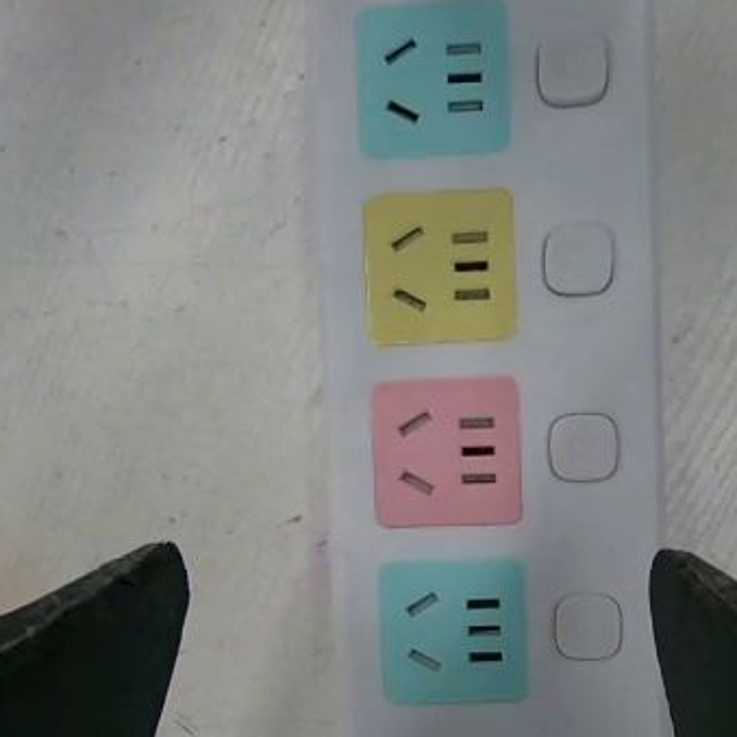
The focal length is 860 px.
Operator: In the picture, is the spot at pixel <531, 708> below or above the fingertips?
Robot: Below
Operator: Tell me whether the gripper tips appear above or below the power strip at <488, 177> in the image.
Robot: Below
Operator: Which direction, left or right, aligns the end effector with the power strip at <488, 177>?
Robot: Right
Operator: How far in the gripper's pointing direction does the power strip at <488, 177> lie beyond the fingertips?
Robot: 9.0 cm
